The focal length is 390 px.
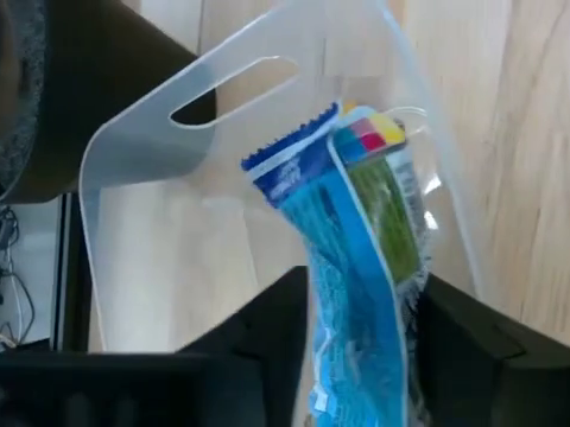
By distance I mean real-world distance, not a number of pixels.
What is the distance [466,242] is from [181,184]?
0.579 feet

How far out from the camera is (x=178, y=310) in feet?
0.849

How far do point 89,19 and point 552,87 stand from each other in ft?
0.585

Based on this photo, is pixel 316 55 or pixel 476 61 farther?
pixel 316 55

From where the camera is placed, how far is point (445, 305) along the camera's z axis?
7.5 cm

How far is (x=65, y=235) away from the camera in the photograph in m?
0.310

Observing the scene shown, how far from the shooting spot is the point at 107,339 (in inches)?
12.17

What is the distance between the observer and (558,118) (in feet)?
0.441

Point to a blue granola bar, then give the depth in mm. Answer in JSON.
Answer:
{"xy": [349, 273], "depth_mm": 91}

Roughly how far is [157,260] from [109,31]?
15.3 centimetres

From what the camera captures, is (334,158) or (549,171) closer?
(334,158)

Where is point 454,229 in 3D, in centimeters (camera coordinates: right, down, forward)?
(7.1, 0.7, 15.5)

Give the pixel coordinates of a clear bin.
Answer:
(195,131)

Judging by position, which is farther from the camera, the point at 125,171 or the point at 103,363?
the point at 125,171

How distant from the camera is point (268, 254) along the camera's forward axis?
0.214m

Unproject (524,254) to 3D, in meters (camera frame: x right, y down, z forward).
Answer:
(0.094, 0.016, 0.142)

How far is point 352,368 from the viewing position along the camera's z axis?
3.72 inches

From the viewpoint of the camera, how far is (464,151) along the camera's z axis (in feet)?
0.506

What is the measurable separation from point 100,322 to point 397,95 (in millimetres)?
279
